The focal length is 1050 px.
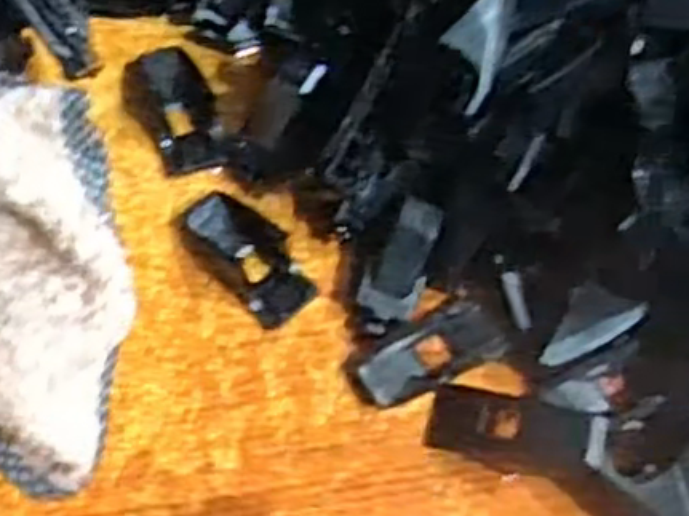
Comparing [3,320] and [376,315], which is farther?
[376,315]

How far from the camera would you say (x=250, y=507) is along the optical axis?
11.07 inches

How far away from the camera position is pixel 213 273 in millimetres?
300

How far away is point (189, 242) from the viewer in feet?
0.988

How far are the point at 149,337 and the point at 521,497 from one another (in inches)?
4.19

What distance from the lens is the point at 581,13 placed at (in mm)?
292

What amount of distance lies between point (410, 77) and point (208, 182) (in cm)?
6.5

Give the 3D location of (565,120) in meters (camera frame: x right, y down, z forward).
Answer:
(0.055, -0.036, 0.288)

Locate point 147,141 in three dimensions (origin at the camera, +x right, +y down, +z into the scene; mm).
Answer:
(-60, -35, 308)

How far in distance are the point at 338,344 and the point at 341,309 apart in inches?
0.41

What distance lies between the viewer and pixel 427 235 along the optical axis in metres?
0.301

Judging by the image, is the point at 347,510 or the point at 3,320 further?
the point at 347,510

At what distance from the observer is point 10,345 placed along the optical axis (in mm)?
249

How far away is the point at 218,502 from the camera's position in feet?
0.918

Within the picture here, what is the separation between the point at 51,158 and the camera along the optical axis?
0.873ft

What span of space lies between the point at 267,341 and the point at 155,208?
0.165 ft

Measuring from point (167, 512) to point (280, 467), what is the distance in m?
0.032

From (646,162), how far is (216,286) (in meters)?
0.116

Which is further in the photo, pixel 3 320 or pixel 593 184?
pixel 593 184

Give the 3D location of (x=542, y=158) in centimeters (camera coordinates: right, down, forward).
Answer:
(4.9, -2.7, 29.0)

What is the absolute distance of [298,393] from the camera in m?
0.294
